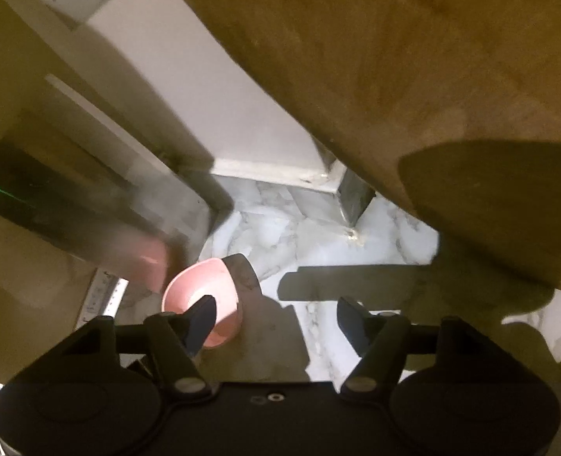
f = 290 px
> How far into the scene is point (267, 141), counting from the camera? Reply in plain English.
The image puts point (267, 141) at a depth of 6.8 inches.
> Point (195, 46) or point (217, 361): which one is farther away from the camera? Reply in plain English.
Checking point (195, 46) against point (217, 361), the farther from the camera turns out to be point (217, 361).
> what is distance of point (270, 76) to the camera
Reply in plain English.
Seen from the camera, point (270, 76) lies at a depth of 3.4 inches.
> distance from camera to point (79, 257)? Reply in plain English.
The range from the camera to point (79, 257) is 6.8 inches.
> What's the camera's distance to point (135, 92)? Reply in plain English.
Looking through the camera, point (135, 92) is about 6.5 inches away.
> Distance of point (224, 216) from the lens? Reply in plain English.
Point (224, 216) is at a depth of 10.8 inches.
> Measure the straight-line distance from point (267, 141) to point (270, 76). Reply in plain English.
The 3D distance between point (267, 141) and point (270, 76) comes to 3.4 inches.
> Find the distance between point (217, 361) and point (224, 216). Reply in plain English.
The actual distance between point (217, 361) and point (224, 216) is close to 5.2 inches.
